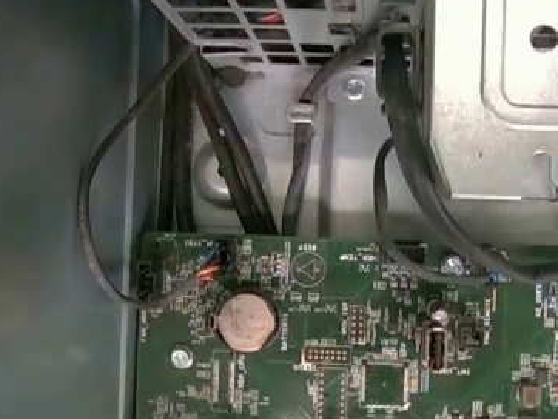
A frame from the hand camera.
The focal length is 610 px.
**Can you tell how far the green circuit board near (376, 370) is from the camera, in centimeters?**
21.0 centimeters.

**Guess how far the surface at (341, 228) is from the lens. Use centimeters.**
22.8 centimeters.

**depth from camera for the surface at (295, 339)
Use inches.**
8.4 inches.

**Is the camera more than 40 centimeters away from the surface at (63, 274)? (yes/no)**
No.

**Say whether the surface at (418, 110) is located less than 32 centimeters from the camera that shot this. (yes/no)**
Yes.

